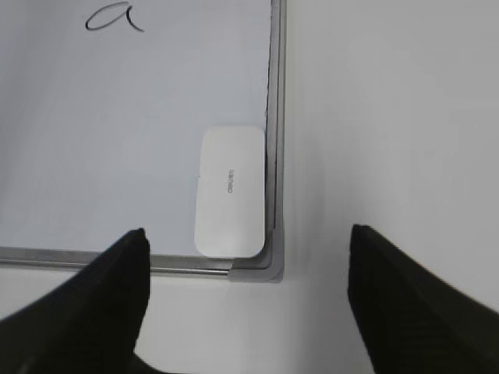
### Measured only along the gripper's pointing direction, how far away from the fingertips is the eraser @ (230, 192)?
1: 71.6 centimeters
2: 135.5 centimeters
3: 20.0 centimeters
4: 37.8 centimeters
3

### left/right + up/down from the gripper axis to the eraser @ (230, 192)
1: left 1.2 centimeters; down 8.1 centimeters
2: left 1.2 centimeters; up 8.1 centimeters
1

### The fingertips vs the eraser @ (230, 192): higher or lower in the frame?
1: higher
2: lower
2

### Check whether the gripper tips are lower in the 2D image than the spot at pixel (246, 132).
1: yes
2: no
1

